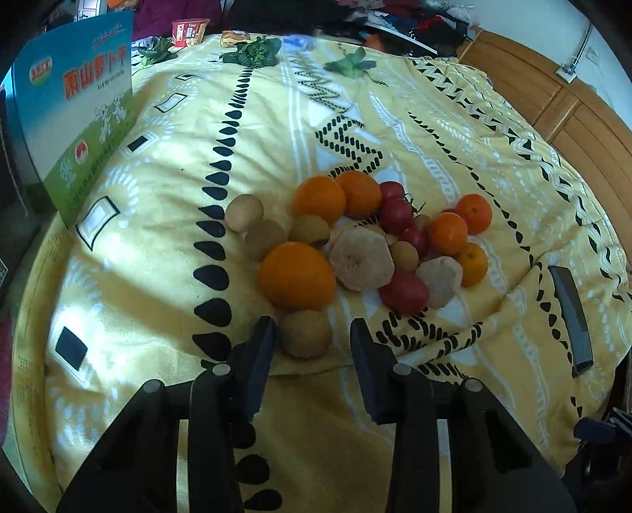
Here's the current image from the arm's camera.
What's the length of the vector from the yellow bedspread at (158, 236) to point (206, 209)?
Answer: 3.9 cm
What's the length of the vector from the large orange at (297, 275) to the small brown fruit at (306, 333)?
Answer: 2.7 cm
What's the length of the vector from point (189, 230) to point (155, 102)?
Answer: 25.0 cm
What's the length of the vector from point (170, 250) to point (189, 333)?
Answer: 4.6 cm
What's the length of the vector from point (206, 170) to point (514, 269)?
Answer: 30.0 cm
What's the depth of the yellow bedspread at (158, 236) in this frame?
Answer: 11.3 cm
